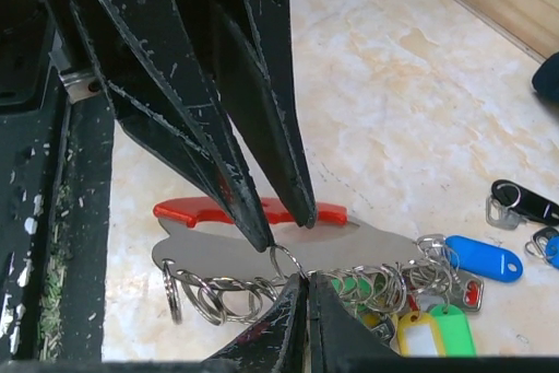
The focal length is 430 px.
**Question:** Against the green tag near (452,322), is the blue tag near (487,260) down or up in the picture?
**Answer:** up

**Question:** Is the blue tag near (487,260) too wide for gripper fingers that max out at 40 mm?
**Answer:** no

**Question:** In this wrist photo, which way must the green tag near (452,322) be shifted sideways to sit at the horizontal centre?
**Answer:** left

